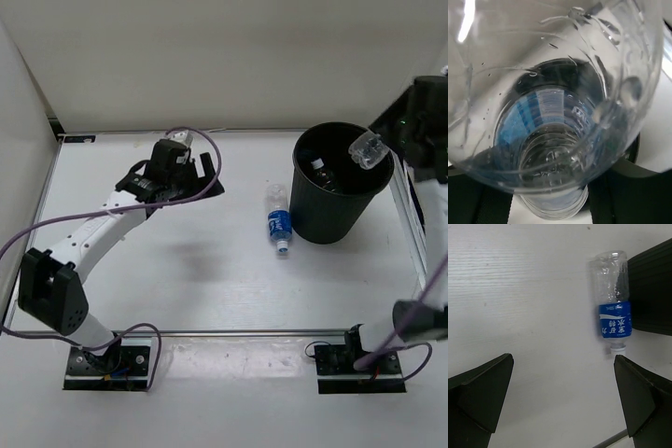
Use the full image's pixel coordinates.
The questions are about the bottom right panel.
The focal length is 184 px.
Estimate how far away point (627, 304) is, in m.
0.350
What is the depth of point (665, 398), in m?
0.069
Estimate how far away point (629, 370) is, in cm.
11.1
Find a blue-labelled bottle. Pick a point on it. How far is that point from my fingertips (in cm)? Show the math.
Where the fingertips would meet: pixel (562, 358), depth ~ 14.9 cm
Blue-labelled bottle: pixel (614, 312), depth ~ 34.6 cm
Ahead = object depth - fingertip depth = 34.6 - 14.9 = 19.7 cm
Right of the fingertips ~ 9.1 cm
Down from the fingertips ~ -6.4 cm
Total distance = sqrt(ahead**2 + right**2 + down**2) = sqrt(19.7**2 + 9.1**2 + (-6.4)**2) = 22.6 cm
